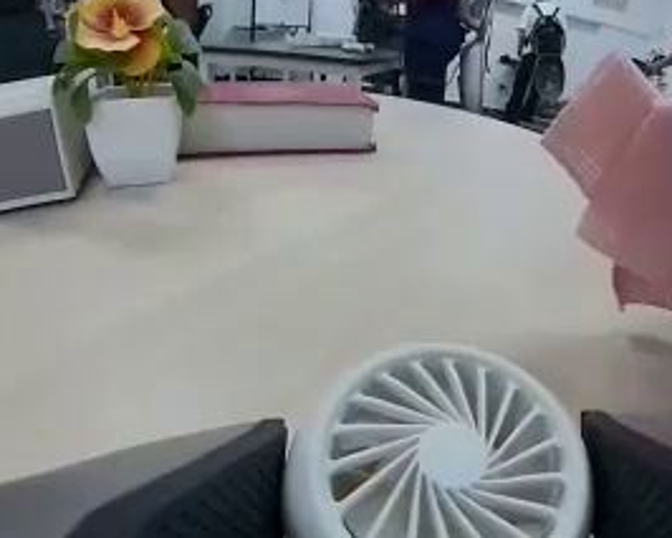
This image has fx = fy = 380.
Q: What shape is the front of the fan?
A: The front of the fan is round.
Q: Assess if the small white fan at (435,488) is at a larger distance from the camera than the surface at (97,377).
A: No
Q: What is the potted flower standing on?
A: The pale table
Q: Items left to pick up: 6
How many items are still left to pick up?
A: 6 items
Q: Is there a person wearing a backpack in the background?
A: Yes, someone in the background is wearing a dark backpack.
